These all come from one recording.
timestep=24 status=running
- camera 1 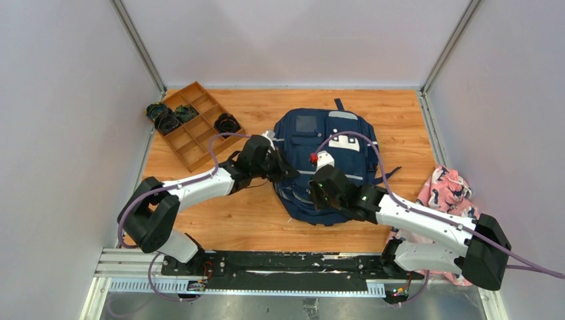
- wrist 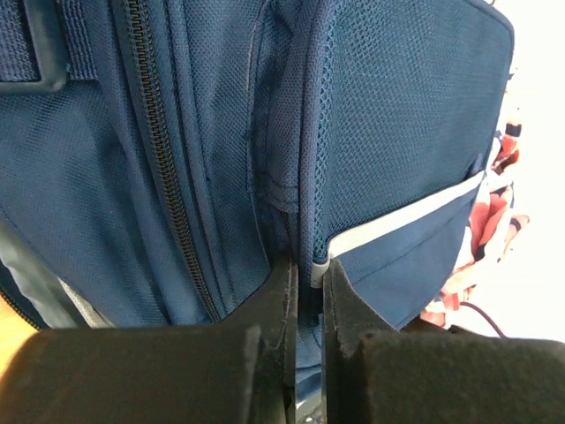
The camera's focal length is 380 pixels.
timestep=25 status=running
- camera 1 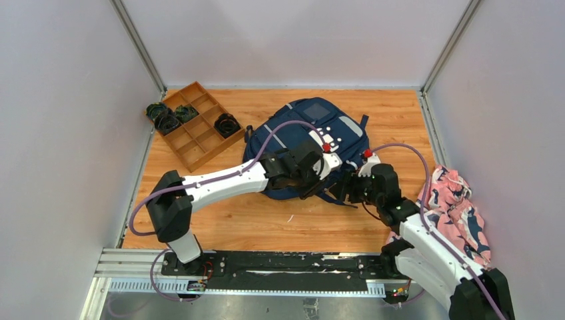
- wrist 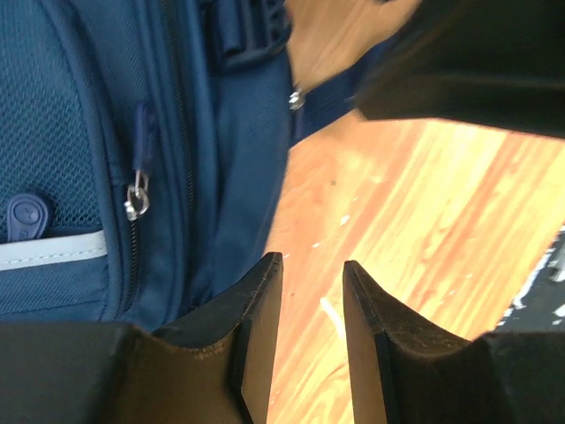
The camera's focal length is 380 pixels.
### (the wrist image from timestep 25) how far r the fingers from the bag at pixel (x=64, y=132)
Close to 9.8 centimeters.

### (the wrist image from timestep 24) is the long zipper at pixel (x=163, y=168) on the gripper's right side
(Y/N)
N

